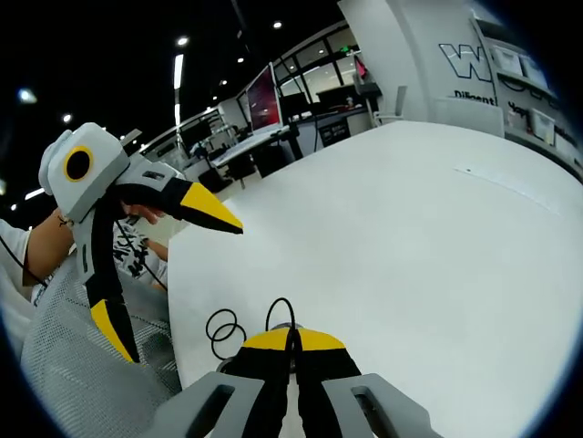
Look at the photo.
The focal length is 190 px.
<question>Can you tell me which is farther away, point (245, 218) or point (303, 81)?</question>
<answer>Probably point (303, 81).</answer>
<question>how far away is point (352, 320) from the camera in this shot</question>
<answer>Roughly 15.4 cm from the viewpoint.</answer>
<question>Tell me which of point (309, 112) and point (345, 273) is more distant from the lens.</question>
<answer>I'd go with point (309, 112).</answer>
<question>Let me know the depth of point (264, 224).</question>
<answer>Maybe 33.6 cm.</answer>
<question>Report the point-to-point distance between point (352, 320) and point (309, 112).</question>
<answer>254.5 cm or so.</answer>
